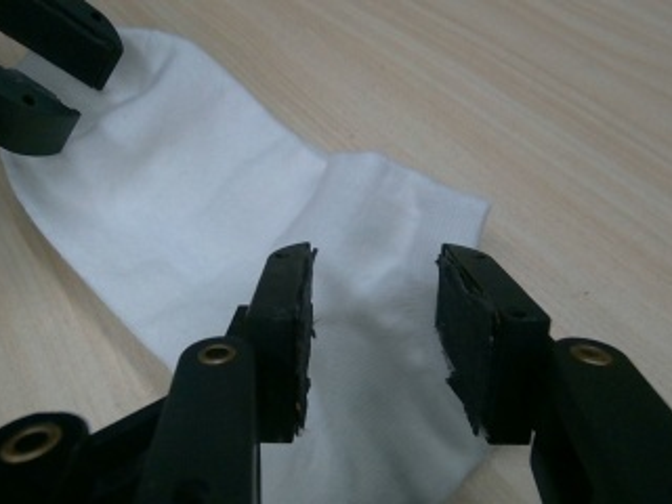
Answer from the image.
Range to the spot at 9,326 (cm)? Close to 13 cm.
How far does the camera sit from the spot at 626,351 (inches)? Depth: 5 in.
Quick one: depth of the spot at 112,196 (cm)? Estimated at 15 cm.
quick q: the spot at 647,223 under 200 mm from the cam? yes
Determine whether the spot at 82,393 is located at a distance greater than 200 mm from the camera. no
